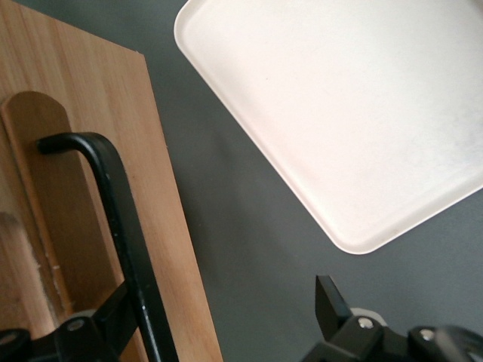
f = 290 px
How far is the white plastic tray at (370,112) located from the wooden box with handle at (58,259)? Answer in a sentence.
The white plastic tray at (370,112) and the wooden box with handle at (58,259) are 0.327 m apart.
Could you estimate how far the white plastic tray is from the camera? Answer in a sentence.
In camera coordinates, the white plastic tray has a depth of 0.333 m.
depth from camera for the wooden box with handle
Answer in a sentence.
The picture puts the wooden box with handle at a depth of 0.131 m.
